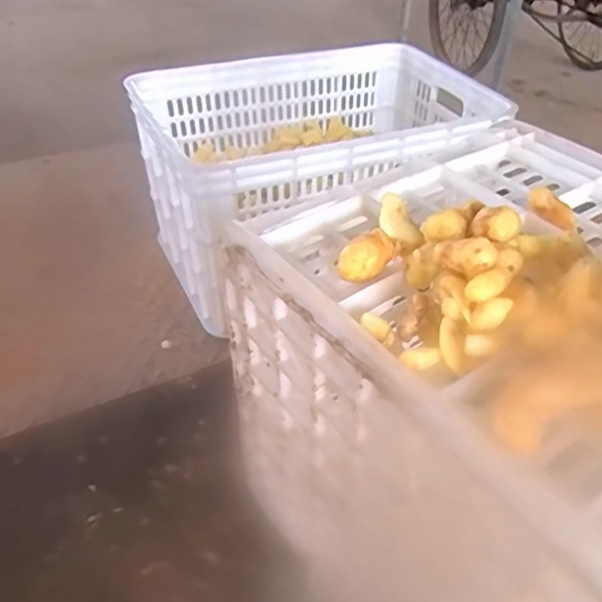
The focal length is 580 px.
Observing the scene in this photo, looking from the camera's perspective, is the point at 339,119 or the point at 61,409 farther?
the point at 339,119

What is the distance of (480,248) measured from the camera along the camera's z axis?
0.983 ft

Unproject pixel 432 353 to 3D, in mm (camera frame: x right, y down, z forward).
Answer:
(66, 27, 285)

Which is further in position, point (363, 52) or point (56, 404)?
point (363, 52)

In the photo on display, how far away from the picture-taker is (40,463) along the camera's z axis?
0.94 m

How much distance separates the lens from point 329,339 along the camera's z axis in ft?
1.04

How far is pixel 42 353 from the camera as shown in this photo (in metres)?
0.87

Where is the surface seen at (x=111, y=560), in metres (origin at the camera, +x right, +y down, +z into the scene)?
(-0.275, 0.378, 0.837)

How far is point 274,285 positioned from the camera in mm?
356

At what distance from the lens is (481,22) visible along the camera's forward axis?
86.44 inches

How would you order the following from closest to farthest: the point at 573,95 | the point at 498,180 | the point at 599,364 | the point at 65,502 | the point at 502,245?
the point at 599,364, the point at 502,245, the point at 498,180, the point at 65,502, the point at 573,95

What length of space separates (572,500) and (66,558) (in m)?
0.82

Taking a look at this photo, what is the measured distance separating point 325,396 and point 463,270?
0.12m

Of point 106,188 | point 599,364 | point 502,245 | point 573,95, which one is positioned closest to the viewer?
point 599,364

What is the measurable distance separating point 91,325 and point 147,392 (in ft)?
0.53

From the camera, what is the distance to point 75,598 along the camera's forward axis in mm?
796

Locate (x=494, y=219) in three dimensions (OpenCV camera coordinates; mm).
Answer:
(110, -46, 323)

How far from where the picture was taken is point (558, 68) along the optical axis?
2.33 meters

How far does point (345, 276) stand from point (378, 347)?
0.06m

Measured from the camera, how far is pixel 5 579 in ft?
2.72

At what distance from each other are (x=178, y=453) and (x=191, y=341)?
0.22m

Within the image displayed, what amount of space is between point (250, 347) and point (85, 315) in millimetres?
576
